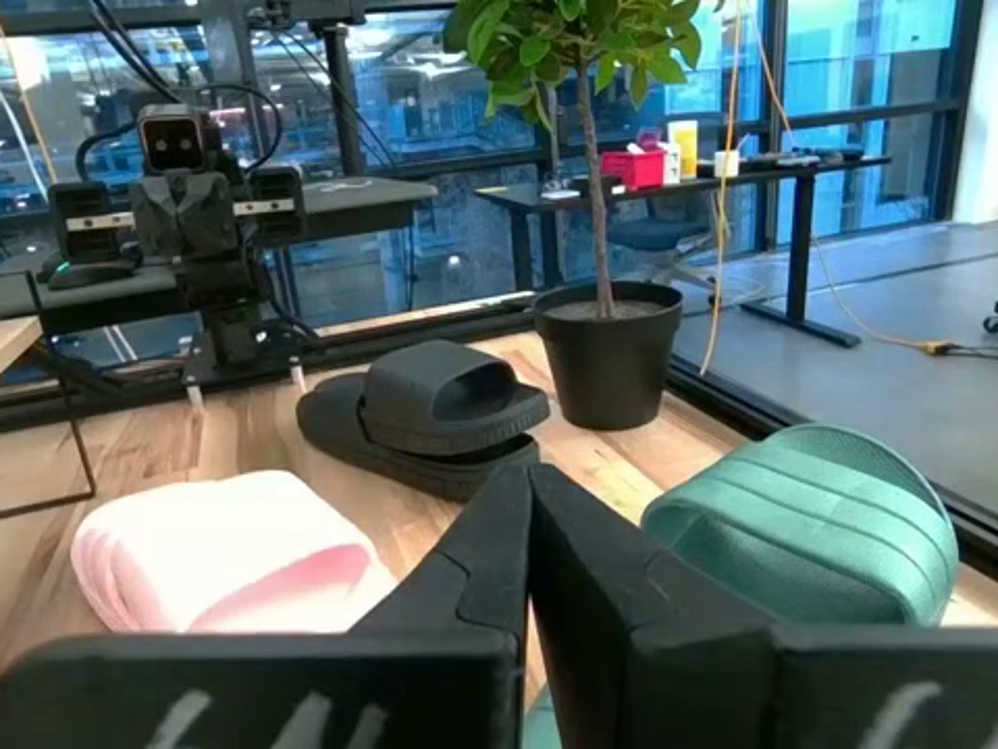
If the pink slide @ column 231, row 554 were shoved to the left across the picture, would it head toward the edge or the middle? The edge
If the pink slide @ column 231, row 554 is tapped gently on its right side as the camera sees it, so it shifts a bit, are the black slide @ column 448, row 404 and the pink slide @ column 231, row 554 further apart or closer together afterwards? Further apart
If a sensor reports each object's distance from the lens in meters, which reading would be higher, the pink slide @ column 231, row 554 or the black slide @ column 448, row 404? The black slide
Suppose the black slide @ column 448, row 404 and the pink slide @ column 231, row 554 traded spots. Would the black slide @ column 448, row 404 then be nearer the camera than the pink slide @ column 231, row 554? Yes
